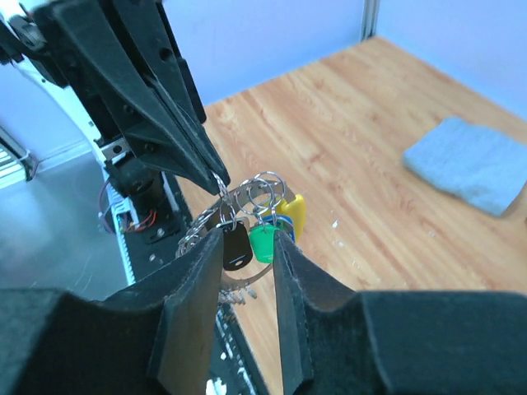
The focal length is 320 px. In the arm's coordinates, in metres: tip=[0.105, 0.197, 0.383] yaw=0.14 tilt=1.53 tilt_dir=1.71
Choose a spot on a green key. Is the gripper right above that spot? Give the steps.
Green key: pixel (260, 234)
Spot straight below the gripper: (289, 375)
Offset right in the picture ≈ 0.002 m
Offset up in the picture ≈ 0.026 m
Picture right, in the arm's axes = (cos(yaw), sin(yaw)) = (cos(0.14), sin(0.14)) = (0.990, 0.140)
Picture up, in the arm's axes = (-sin(yaw), cos(yaw)) = (-0.140, 0.990)
Move = offset right · picture right + offset up · picture up = 0.002 · (0.990, 0.140) + 0.026 · (-0.140, 0.990) = (-0.002, 0.026) m
New position = tip + move = (0.105, 0.197) + (-0.002, 0.026) = (0.103, 0.223) m
Length of the move = √((-0.002)² + 0.026²) = 0.026 m
Lined up (within 0.02 m)? 0.026 ≥ 0.02, so no
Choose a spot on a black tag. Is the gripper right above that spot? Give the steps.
Black tag: pixel (236, 247)
Spot straight below the gripper: (289, 375)
Offset right in the picture ≈ -0.013 m
Offset up in the picture ≈ 0.019 m
Picture right, in the arm's axes = (cos(yaw), sin(yaw)) = (cos(0.14), sin(0.14)) = (0.990, 0.140)
Picture up, in the arm's axes = (-sin(yaw), cos(yaw)) = (-0.140, 0.990)
Move = offset right · picture right + offset up · picture up = -0.013 · (0.990, 0.140) + 0.019 · (-0.140, 0.990) = (-0.016, 0.017) m
New position = tip + move = (0.105, 0.197) + (-0.016, 0.017) = (0.089, 0.214) m
Length of the move = √((-0.016)² + 0.017²) = 0.023 m
Lined up (within 0.02 m)? 0.023 ≥ 0.02, so no
